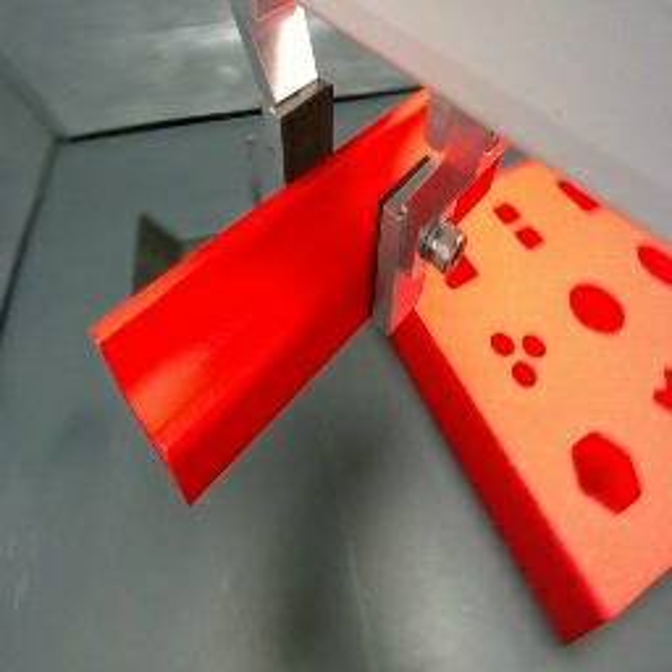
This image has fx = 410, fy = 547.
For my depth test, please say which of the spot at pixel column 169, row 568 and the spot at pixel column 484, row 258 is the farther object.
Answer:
The spot at pixel column 484, row 258.
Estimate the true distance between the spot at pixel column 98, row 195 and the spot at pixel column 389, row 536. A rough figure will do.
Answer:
0.39 m.
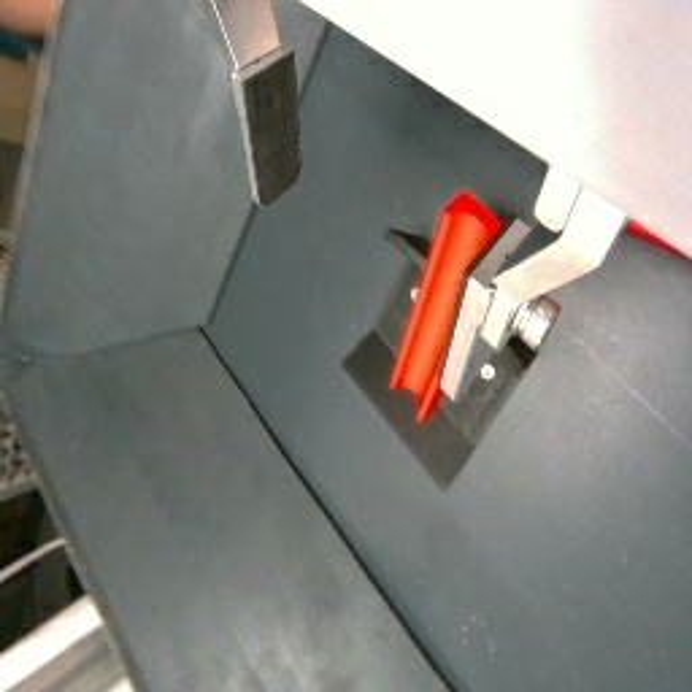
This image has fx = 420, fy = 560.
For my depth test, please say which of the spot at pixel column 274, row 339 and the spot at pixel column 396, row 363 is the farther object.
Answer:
The spot at pixel column 274, row 339.
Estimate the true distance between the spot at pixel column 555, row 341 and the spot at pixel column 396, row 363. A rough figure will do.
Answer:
0.12 m.
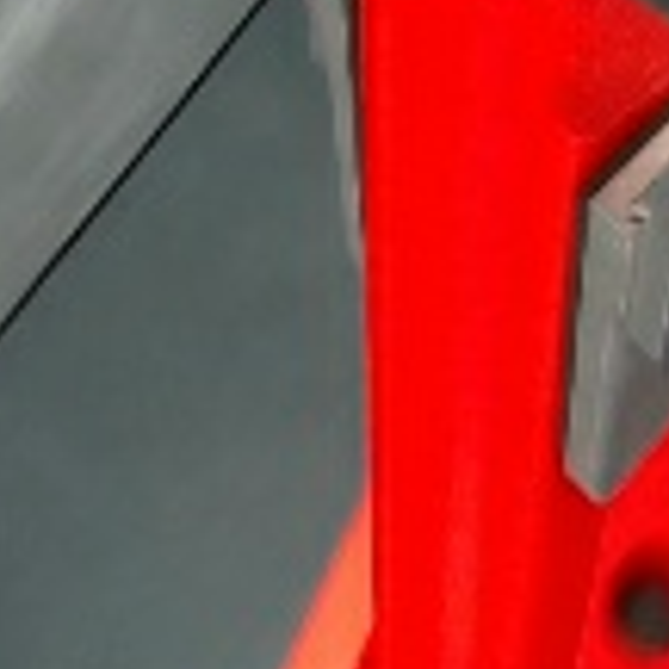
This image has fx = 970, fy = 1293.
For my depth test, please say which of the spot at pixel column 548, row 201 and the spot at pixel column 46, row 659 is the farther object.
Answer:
The spot at pixel column 46, row 659.
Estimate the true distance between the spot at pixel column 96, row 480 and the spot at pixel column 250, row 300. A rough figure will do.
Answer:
0.11 m.
